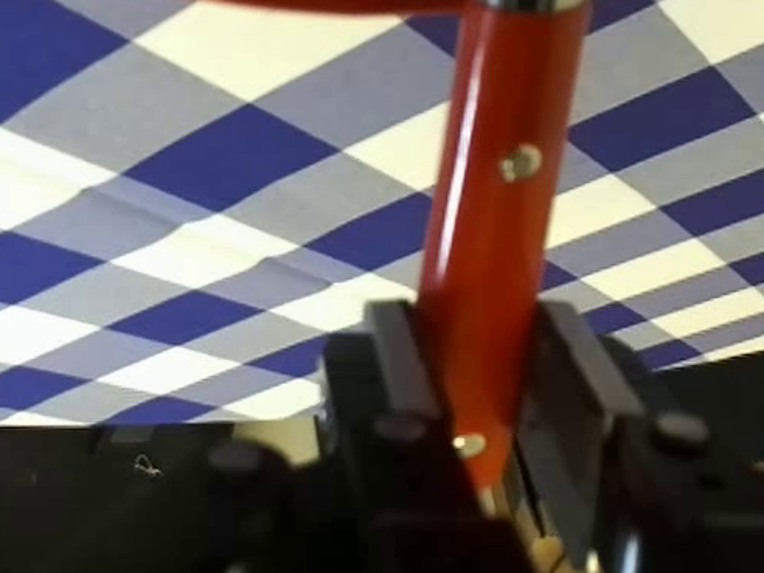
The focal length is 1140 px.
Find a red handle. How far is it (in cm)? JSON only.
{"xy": [516, 47], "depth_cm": 13.0}
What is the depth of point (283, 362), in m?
0.479
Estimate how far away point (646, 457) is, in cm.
12.4
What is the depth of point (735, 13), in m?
0.276
